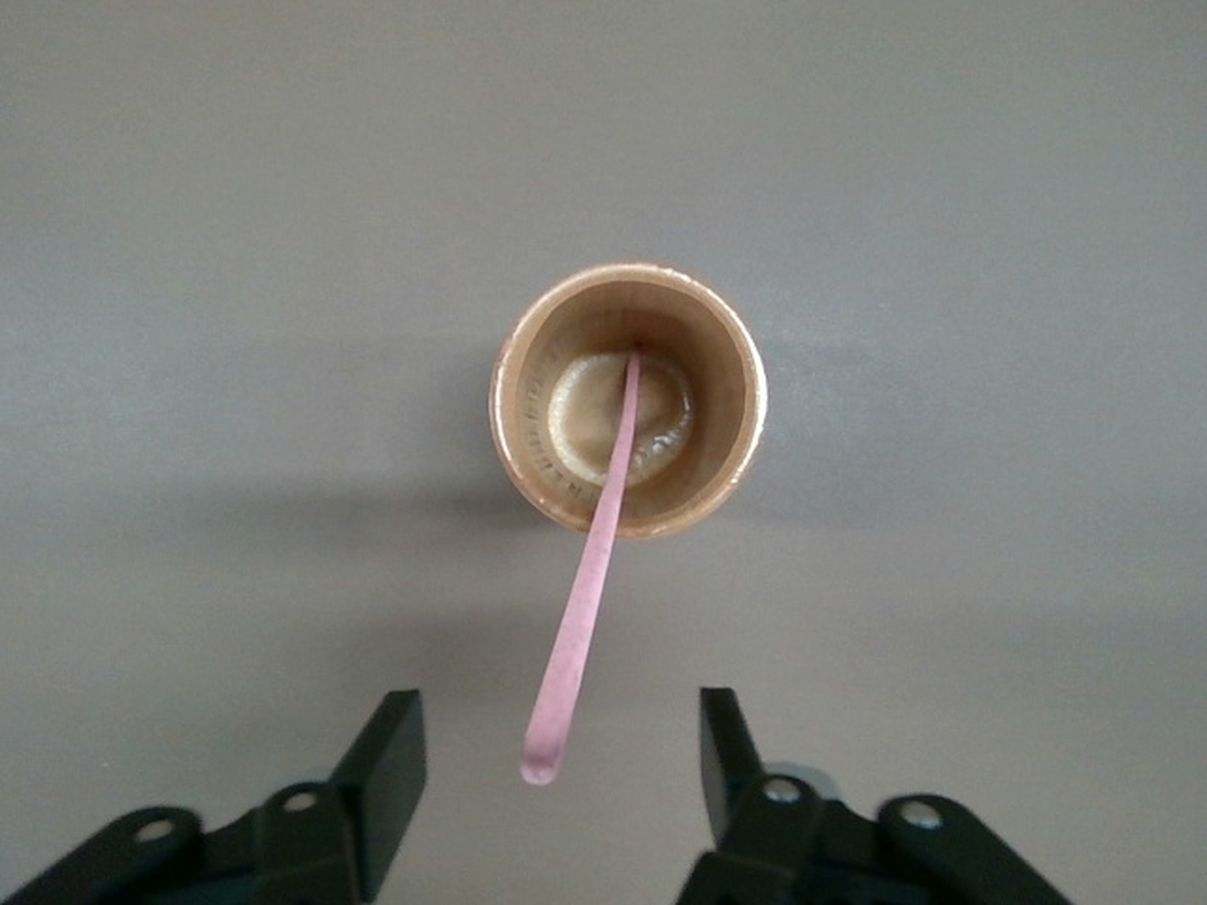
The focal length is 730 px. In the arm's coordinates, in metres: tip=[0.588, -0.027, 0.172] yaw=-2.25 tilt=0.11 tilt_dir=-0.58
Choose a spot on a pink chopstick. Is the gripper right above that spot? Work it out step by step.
Pink chopstick: at (587, 583)
Going straight down, the gripper lands at: (559, 721)
Error right in the picture ≈ 0.006 m
Error up in the picture ≈ 0.025 m
Picture right, in the arm's axes = (cos(yaw), sin(yaw)) = (cos(-2.25), sin(-2.25)) = (-0.628, -0.778)
Picture up, in the arm's axes = (-sin(yaw), cos(yaw)) = (0.778, -0.628)
Move = error right × picture right + error up × picture up = 0.006 × (-0.628, -0.778) + 0.025 × (0.778, -0.628) = (0.016, -0.020) m
New position = tip + move = (0.588, -0.027) + (0.016, -0.020) = (0.604, -0.047) m
Distance to move = √(0.016² + (-0.020)²) = 0.026 m
Lined up (within 0.02 m)? 0.026 ≥ 0.02, so no
